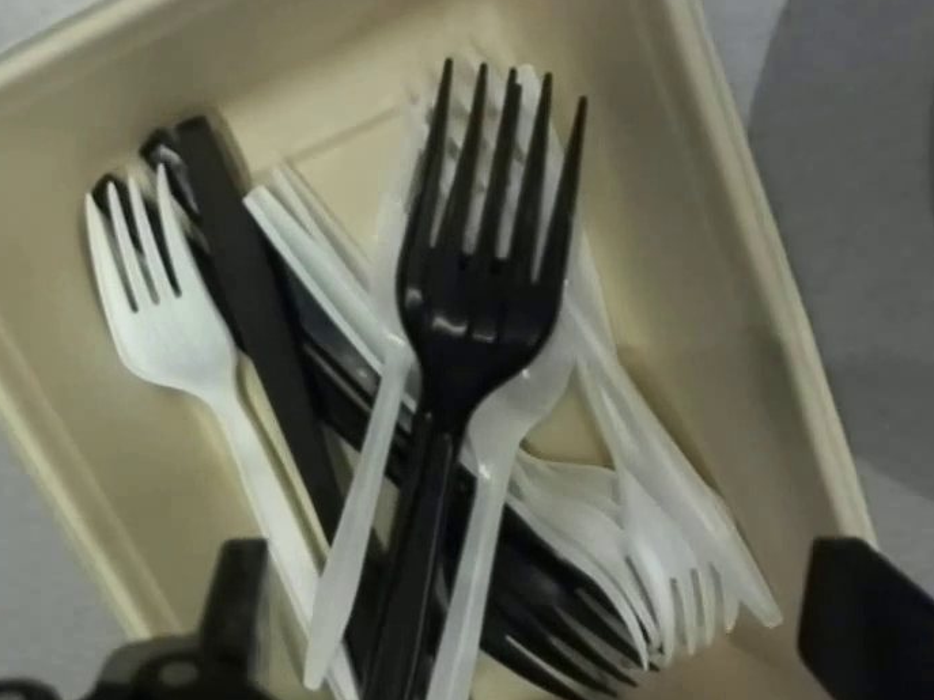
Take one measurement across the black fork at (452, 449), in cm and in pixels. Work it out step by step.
Real size ≈ 14.5 cm
Edge pixels: (415, 684), (513, 72)
Size in the image = sqrt((513 - 415)^2 + (684 - 72)^2) = 620 px
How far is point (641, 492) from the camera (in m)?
0.236
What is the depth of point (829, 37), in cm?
21.3
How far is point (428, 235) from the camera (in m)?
0.203
